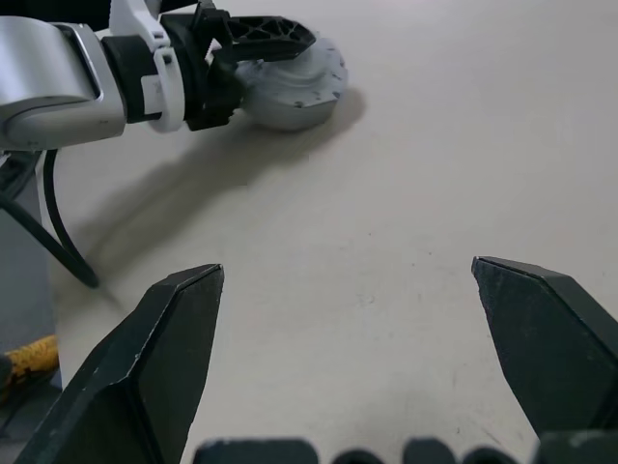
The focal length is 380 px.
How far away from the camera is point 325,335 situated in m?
0.19

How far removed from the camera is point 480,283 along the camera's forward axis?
9.9 cm

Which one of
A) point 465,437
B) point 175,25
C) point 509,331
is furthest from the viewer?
point 175,25

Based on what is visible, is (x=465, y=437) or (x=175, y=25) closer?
(x=465, y=437)

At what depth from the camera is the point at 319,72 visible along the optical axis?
25.4 centimetres

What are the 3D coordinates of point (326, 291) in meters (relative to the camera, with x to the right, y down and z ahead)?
(0.012, 0.032, 0.203)

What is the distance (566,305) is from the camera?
0.225 ft

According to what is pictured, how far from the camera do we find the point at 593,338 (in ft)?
0.20

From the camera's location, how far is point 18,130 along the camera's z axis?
0.17 meters

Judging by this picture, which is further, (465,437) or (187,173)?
(187,173)

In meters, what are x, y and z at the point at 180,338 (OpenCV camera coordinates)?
(-0.024, 0.020, 0.071)

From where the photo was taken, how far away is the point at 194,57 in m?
0.21

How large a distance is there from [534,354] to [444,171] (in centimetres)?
17.2

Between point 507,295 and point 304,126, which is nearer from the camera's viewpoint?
point 507,295

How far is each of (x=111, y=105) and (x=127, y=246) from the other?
0.292 ft

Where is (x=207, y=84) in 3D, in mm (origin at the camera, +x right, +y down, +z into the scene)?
(-58, -88, 223)

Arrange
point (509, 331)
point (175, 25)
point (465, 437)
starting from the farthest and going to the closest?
point (175, 25) > point (465, 437) > point (509, 331)

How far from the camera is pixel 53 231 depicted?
0.24 meters

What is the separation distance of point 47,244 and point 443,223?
0.22 m

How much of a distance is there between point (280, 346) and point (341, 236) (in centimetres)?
7.1

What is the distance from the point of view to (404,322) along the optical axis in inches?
7.38

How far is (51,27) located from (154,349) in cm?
19.1

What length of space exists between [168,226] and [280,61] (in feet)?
0.42
